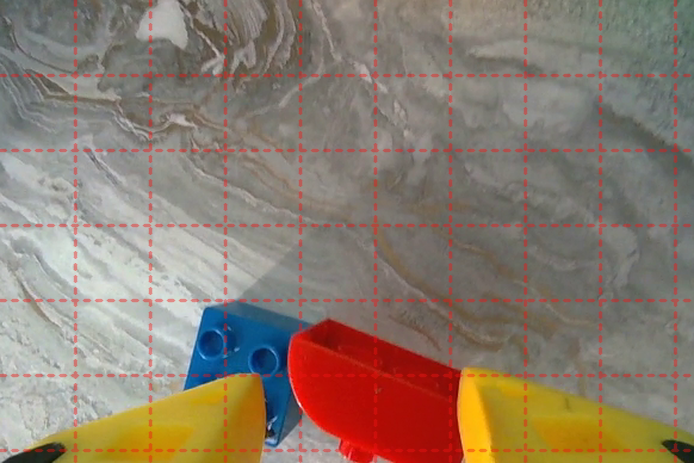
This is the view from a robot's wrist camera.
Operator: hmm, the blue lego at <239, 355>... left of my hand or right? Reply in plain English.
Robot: From the hand's current position, the blue lego at <239, 355> is to the left.
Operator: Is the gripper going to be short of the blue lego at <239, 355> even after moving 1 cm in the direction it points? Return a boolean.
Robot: True
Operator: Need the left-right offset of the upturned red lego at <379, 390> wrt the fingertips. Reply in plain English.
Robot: Centering the tool tip on the upturned red lego at <379, 390> calls for a sideways translation of 0.4 cm right.
